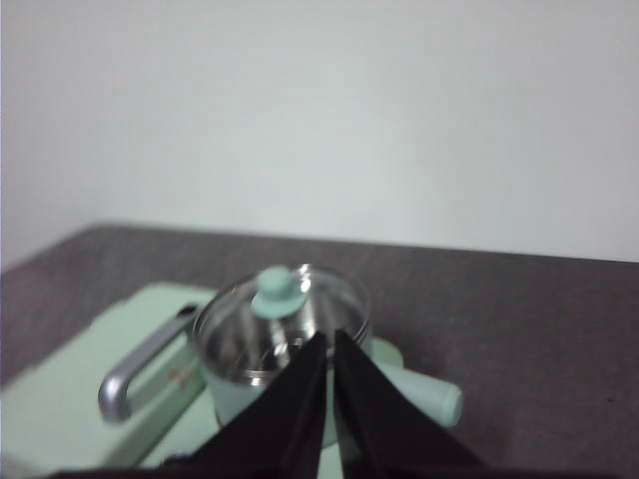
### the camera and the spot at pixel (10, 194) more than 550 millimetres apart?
yep

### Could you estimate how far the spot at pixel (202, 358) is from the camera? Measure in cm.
about 37.4 centimetres

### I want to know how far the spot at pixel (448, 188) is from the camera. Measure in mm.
about 729 millimetres

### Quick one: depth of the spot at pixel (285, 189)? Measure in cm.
about 84.8 centimetres

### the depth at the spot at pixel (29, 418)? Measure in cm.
about 40.2 centimetres

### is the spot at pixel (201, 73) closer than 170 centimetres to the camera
yep

